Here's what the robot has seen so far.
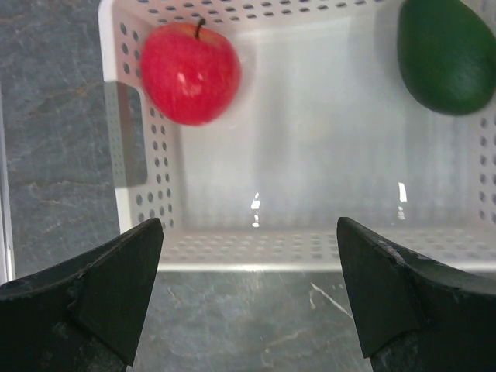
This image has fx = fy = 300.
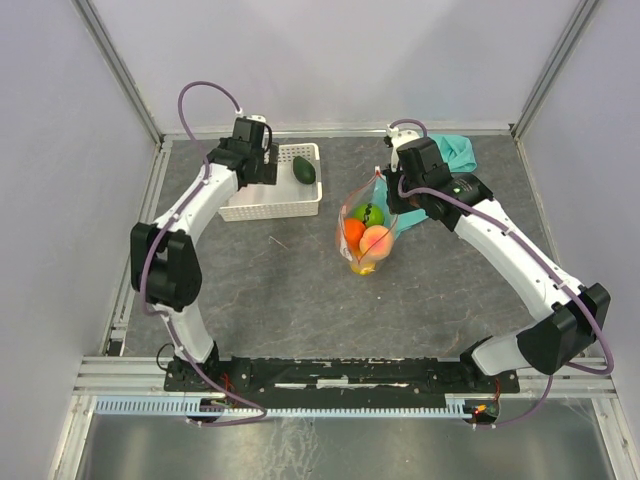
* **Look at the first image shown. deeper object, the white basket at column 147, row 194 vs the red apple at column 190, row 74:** white basket
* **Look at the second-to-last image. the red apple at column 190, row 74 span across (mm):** 78
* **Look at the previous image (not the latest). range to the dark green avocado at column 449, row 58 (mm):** 205
